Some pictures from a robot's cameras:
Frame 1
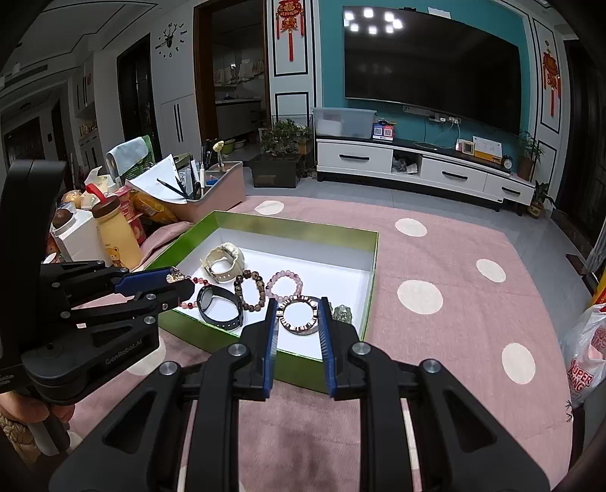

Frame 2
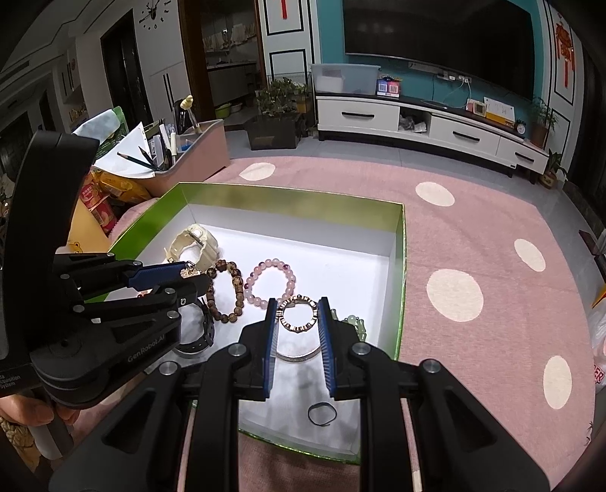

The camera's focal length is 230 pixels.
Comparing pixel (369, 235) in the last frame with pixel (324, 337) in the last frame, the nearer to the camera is pixel (324, 337) in the last frame.
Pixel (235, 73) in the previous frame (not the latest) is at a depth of 321.5 cm.
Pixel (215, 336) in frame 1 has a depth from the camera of 19.9 cm.
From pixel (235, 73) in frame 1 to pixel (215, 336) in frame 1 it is 449.8 cm.
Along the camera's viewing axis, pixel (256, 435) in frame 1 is 16.6 cm out.
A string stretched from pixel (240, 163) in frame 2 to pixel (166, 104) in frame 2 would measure 266.1 cm.
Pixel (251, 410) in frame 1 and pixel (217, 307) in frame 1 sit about 15.4 cm from each other.
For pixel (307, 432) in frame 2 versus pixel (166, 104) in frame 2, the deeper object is pixel (166, 104) in frame 2.
